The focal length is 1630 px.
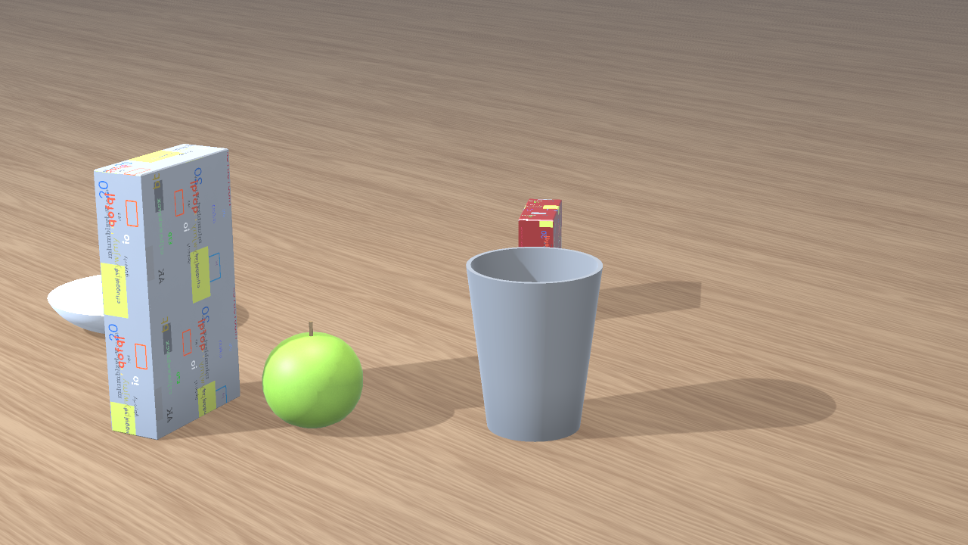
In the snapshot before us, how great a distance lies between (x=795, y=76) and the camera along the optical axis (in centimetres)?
256.1

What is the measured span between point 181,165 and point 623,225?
26.13 inches

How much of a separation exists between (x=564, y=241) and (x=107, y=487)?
0.67m

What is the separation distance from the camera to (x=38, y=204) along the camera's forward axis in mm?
1745

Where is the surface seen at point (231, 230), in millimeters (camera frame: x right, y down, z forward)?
(-176, -29, 1138)

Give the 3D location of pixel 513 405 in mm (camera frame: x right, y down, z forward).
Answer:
(20, 88, 1080)

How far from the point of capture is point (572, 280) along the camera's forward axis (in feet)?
3.44

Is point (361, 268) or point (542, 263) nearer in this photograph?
point (542, 263)

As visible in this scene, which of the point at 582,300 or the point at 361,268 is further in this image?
the point at 361,268

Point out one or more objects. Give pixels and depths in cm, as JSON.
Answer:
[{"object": "cup", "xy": [534, 337], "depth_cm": 105.8}]

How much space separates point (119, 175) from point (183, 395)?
6.33 inches

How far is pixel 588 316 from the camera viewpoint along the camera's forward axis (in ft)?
3.52

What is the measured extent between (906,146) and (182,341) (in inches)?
46.99

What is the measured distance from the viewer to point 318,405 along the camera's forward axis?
1.08 meters

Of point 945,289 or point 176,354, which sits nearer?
point 176,354

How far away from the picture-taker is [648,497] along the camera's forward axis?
999 millimetres

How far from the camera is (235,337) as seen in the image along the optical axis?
3.801 feet

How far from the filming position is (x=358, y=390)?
1101 millimetres
